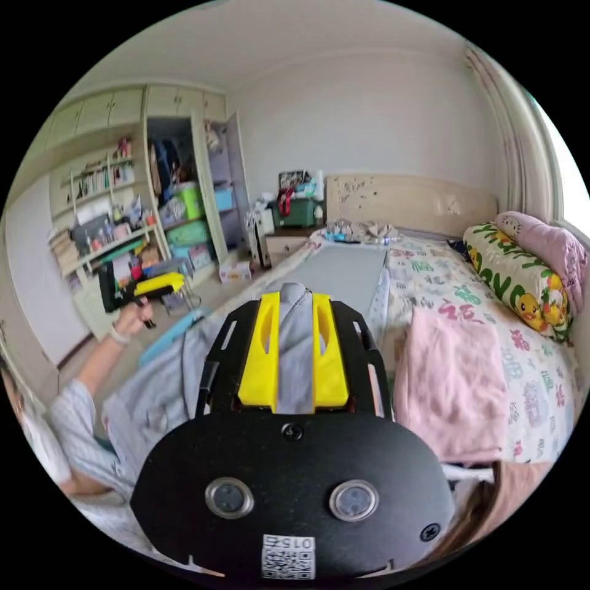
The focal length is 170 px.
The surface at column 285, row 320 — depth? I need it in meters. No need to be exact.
Roughly 0.66 meters from the viewpoint.
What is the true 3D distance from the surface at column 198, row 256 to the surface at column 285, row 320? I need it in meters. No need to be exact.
Around 2.45 meters, point to point.
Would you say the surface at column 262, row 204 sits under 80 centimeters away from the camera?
No
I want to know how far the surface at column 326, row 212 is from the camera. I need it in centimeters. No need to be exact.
Close to 216 centimeters.
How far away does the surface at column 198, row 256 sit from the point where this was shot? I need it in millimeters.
That's 2457 millimeters.
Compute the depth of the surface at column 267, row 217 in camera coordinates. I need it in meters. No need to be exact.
It's 2.17 meters away.
